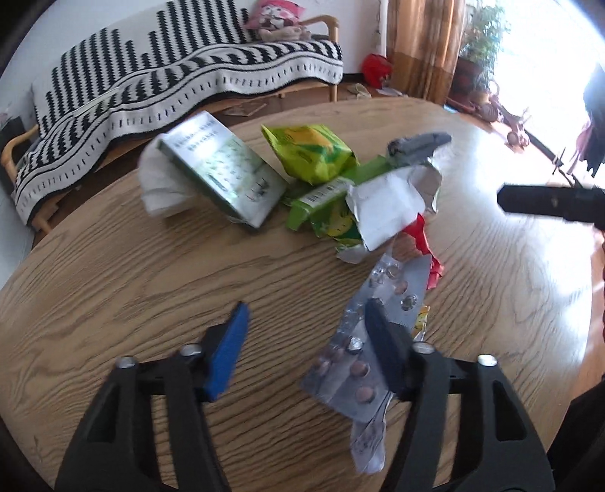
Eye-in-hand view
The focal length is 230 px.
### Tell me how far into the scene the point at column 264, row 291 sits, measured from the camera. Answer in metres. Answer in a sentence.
The distance from the camera to the point at column 264, row 291 is 0.151 m.

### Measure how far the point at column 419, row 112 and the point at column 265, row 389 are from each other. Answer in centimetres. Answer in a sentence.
The distance of the point at column 419, row 112 from the point at column 265, row 389 is about 47.3 cm.

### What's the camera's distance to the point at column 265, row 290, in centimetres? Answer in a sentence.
Looking through the camera, the point at column 265, row 290 is about 15.2 cm away.

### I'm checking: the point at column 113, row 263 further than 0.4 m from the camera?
No.

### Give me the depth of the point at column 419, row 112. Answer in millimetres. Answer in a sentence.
From where the picture was taken, the point at column 419, row 112 is about 348 mm away.

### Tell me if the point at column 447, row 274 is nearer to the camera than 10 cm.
No.

